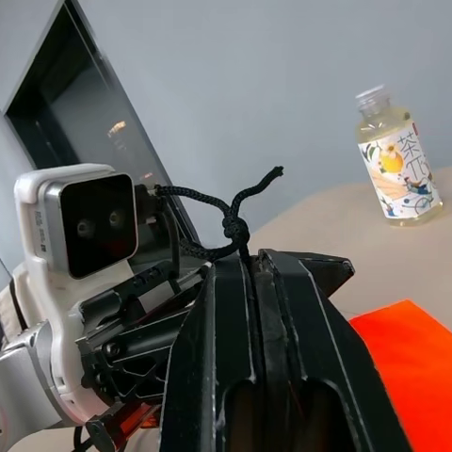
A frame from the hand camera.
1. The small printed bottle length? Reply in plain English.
It's 6.7 inches long.
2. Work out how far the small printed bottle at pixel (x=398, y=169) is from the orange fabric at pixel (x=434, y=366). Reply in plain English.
Roughly 11.0 inches.
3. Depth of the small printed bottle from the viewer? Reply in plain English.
Its depth is about 16.9 inches.
